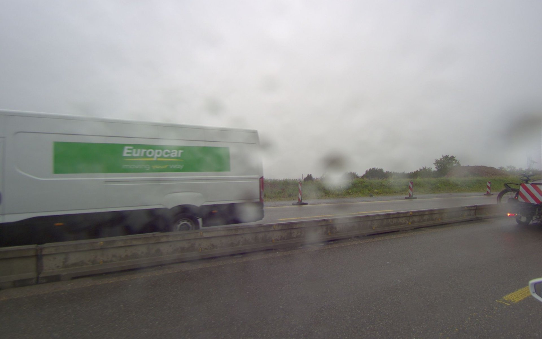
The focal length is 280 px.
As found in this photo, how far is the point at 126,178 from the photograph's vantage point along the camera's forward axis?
544 centimetres

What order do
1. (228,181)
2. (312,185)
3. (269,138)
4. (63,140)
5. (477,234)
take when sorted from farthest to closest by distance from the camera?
(312,185), (477,234), (269,138), (228,181), (63,140)

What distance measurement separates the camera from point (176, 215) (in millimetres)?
5807

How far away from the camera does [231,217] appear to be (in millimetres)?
6536

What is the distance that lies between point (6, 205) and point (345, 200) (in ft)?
47.7

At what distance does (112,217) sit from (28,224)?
121cm

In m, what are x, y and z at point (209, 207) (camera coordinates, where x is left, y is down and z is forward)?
(1.44, 0.77, 6.25)

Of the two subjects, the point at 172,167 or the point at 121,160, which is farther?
the point at 172,167

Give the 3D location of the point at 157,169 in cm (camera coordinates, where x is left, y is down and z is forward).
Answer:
(240, -4, 575)

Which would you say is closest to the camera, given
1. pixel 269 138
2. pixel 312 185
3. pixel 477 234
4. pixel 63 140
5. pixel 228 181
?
pixel 63 140

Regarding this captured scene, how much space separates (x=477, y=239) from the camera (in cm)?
777

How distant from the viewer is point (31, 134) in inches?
184

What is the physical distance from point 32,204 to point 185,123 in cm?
301

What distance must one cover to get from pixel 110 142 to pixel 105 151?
19 centimetres

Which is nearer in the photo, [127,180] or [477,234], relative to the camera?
[127,180]

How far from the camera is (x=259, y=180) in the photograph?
6868 mm

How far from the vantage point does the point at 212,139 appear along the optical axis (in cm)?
640

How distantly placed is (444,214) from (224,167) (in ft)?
24.0

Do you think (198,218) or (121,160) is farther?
(198,218)

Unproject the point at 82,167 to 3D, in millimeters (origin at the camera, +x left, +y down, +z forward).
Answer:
(3552, -81, 5168)

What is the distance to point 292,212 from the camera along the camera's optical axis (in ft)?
23.6

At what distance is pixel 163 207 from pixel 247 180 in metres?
1.96

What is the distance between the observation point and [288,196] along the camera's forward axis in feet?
24.0
